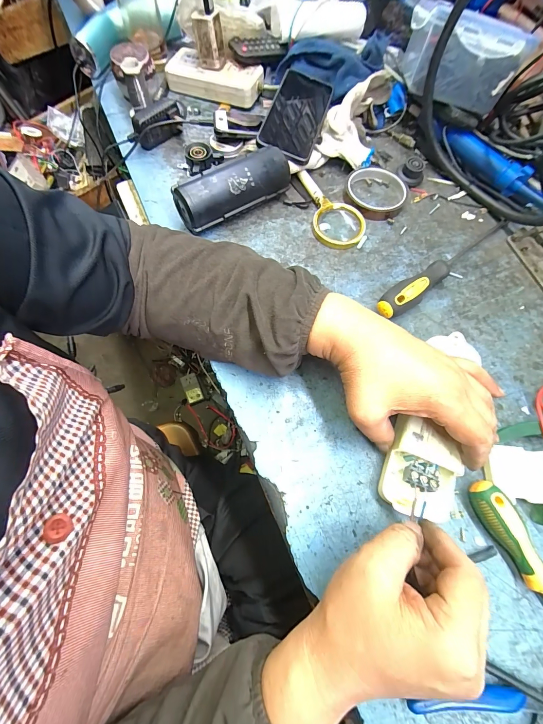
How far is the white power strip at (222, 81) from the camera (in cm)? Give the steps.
Edges: (165, 66), (261, 90)
Real size across the view ≈ 16.1 cm
Size in the image = √((261 - 165)² + (90 - 66)²) = 99 px
Focal length ≈ 300 px
Distance = focal length × real size / size in the image = 300 × 16.1 / 99 = 48.8 cm
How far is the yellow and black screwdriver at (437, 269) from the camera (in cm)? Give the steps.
Edges: (378, 314), (505, 223)
Real size across the view ≈ 19.5 cm
Size in the image = √((505 - 378)² + (314 - 223)²) = 156 px
Distance = focal length × real size / size in the image = 300 × 19.5 / 156 = 37.5 cm
